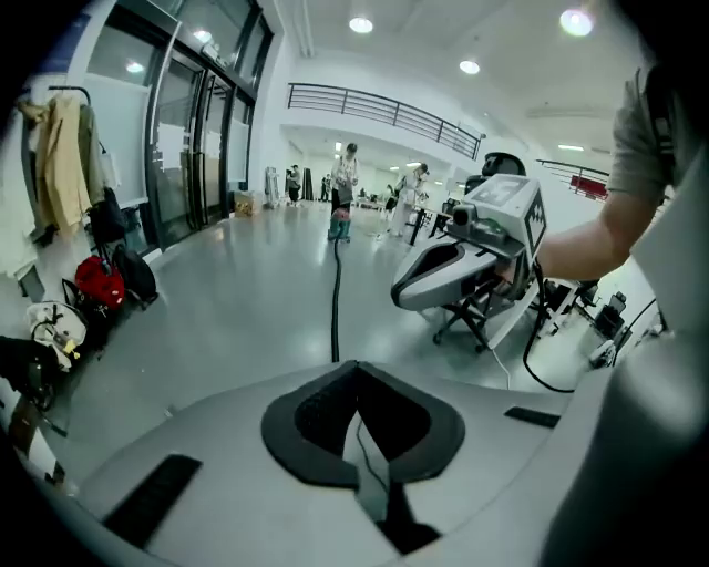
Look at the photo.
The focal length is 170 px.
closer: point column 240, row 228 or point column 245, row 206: point column 240, row 228
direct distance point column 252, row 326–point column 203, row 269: 101 centimeters
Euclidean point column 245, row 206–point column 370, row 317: 343 centimeters
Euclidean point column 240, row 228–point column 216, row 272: 154 centimeters
